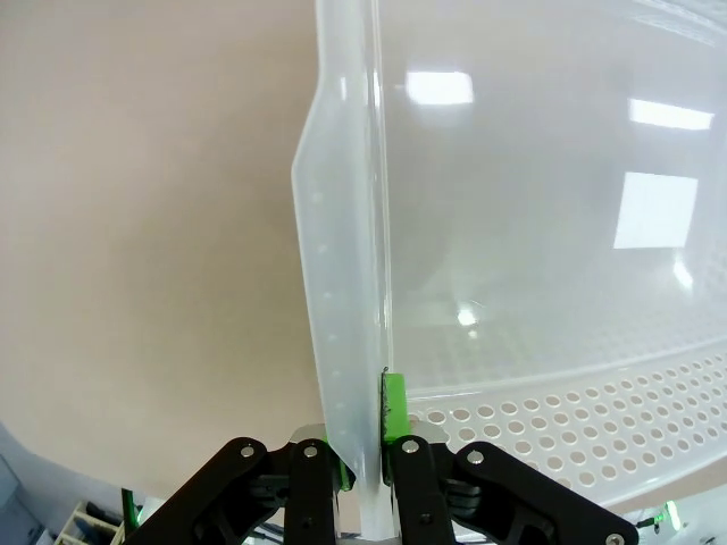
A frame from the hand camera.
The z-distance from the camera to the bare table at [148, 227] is 205mm.
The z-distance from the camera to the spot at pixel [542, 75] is 138mm.
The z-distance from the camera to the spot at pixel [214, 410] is 261mm.
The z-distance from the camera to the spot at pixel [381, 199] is 171mm.
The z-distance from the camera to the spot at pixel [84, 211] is 204mm.
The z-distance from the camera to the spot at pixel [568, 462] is 150mm.
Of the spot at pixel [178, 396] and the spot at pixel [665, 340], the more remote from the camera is the spot at pixel [178, 396].
